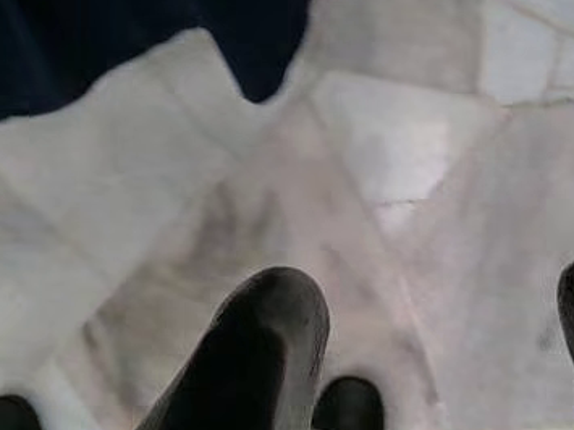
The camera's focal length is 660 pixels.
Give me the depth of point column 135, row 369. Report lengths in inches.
The camera is 24 in from point column 135, row 369.
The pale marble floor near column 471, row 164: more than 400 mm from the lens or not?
Yes
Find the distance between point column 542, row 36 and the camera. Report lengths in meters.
The depth is 0.62 m.
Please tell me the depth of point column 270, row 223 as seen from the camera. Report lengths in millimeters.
It's roughly 628 mm from the lens.
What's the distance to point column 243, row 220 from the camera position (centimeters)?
Point column 243, row 220 sits about 63 cm away.
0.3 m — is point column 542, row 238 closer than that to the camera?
No
